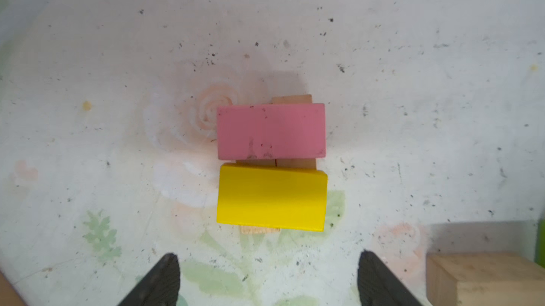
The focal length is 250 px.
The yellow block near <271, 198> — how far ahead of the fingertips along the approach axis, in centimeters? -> The fingertips would draw even with the yellow block near <271, 198> after a forward move of 4.8 cm.
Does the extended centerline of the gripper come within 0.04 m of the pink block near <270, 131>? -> yes
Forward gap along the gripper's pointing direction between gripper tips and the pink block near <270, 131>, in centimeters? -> In the gripper's forward direction, the gap from the tips to the pink block near <270, 131> measures 6.3 cm.
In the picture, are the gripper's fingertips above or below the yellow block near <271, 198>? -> In the picture, the gripper's fingertips are below the yellow block near <271, 198>.
